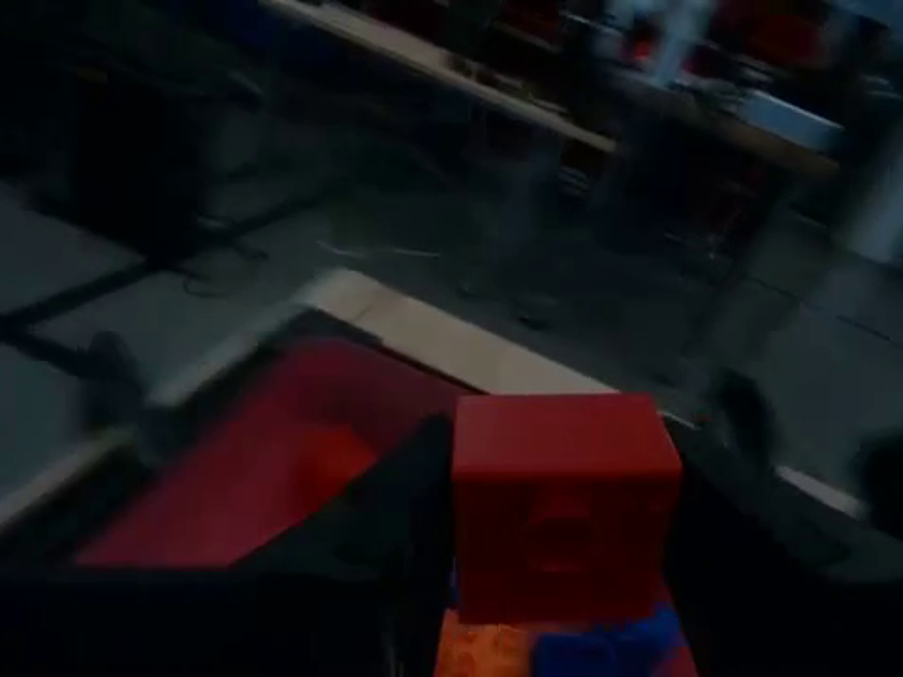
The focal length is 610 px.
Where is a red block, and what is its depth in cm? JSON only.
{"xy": [567, 467], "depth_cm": 8.3}
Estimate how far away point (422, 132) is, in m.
3.46
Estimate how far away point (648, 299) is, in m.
3.04
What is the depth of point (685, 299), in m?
3.20
